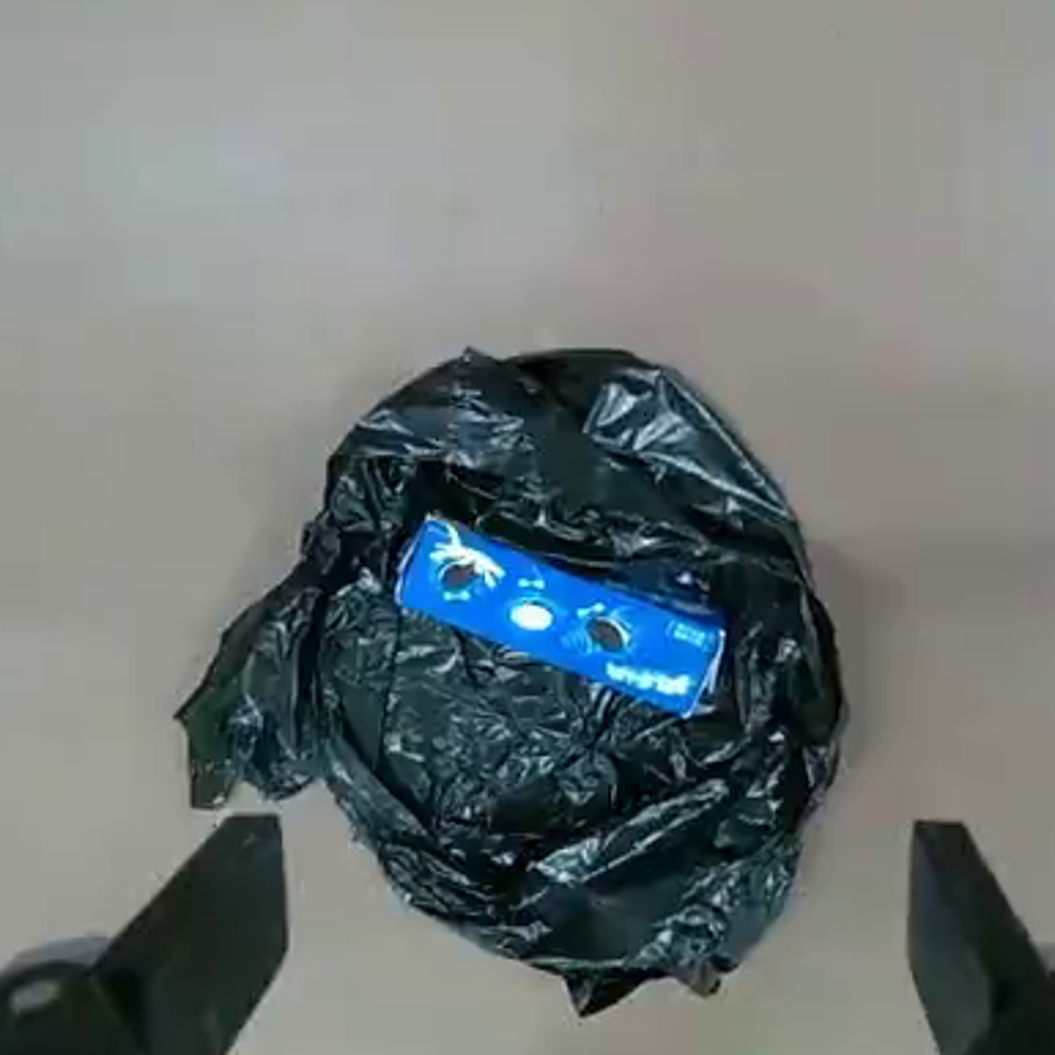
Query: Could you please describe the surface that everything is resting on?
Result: It is a plain, smooth, light greyish-beige surface.
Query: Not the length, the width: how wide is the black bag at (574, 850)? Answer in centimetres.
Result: The black bag at (574, 850) measures 33.4 centimetres across.
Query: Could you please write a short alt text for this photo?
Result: A blue box with round markings lies on crumpled black plastic, with two dark gripper fingers at the lower edges.
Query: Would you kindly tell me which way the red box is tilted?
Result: The box is blue, not red.
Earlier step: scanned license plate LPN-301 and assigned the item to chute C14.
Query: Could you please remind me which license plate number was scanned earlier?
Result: LPN-301
